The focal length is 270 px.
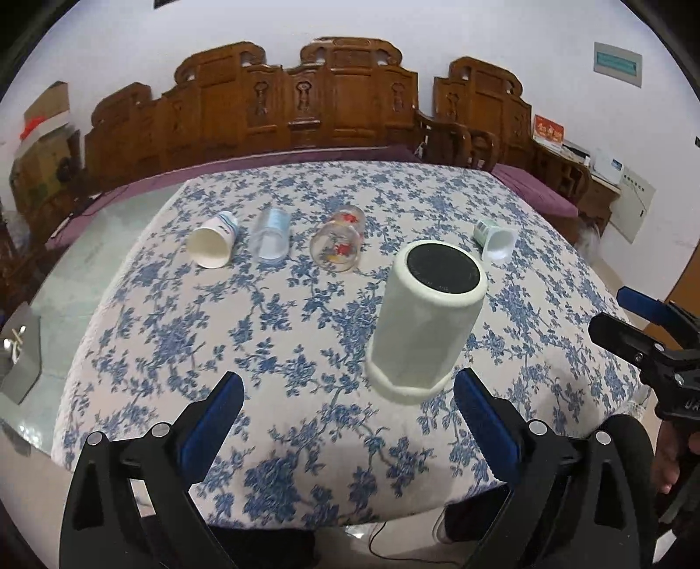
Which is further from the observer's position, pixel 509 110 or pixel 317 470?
pixel 509 110

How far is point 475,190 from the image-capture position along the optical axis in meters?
0.64

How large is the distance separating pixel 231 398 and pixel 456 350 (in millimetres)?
168

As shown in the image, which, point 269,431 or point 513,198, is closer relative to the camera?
point 269,431

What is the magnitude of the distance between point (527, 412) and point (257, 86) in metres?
1.59

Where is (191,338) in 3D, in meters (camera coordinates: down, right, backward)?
(0.049, -0.192, -0.285)

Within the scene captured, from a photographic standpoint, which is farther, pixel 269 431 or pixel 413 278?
pixel 269 431

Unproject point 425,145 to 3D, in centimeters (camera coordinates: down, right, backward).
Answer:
(-71.5, 35.9, -108.8)

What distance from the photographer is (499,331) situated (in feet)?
1.01

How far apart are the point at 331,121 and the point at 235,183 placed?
0.85m

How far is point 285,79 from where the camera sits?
101.2cm

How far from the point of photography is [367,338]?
0.30 metres

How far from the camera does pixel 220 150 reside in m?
1.16

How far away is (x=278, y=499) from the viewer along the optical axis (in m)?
0.17

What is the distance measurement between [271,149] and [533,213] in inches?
48.37

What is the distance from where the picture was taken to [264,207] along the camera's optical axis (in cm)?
51.2

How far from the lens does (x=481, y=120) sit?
3.906 ft
